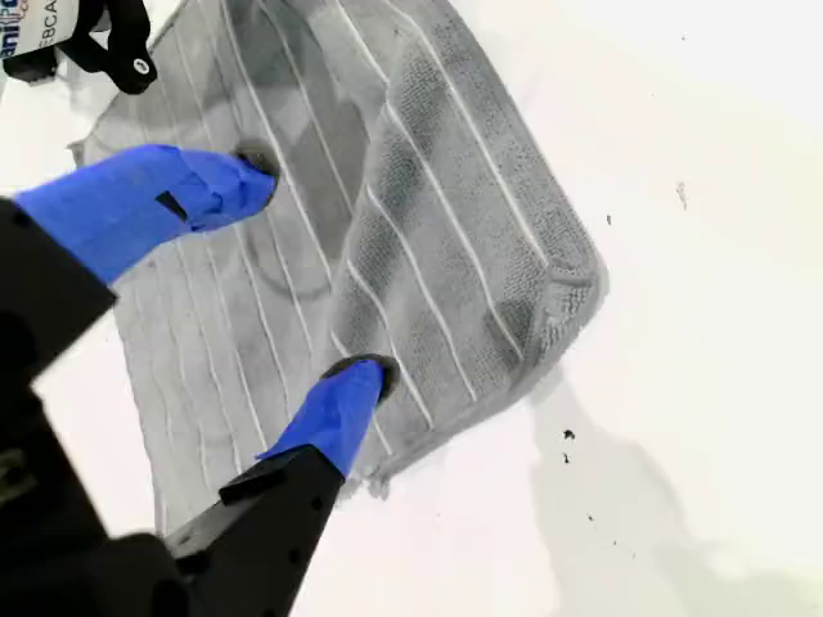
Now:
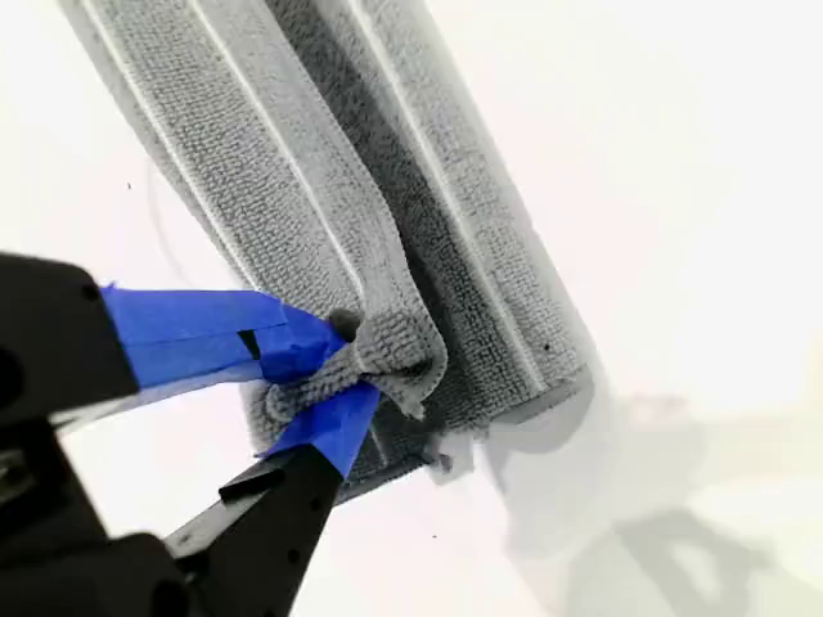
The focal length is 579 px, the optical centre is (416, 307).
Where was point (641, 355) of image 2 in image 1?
[372, 538]
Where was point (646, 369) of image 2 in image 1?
[374, 548]
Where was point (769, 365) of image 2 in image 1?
[430, 560]
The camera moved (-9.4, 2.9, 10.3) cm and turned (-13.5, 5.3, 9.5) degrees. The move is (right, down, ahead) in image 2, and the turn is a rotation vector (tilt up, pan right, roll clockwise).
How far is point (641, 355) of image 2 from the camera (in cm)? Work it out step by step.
In image 1: (372, 538)
Lens distortion: small
Without the rotation = (372, 538) rotated by (13.5, -5.3, -9.5) degrees = (348, 401)
Parallax in x = 348 - 641 = -293 px
Pixels from centre = 348 - 416 = -68 px
Depth = (focal length * move right - pixels from centre * move ahead) / parallax = (579 * (-9.4) - (-68) * 10.3) / (-293) = (-5442.6 - (-700.4)) / (-293) = -4742.2 / (-293) = 16.2 cm
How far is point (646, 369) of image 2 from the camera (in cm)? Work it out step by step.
In image 1: (374, 548)
Lens distortion: small
Without the rotation = (374, 548) rotated by (13.5, -5.3, -9.5) degrees = (352, 409)
Parallax in x = 352 - 646 = -294 px
Pixels from centre = 352 - 416 = -64 px
Depth = (focal length * move right - pixels from centre * move ahead) / parallax = (579 * (-9.4) - (-64) * 10.3) / (-294) = (-5442.6 - (-659.2)) / (-294) = -4783.4 / (-294) = 16.3 cm
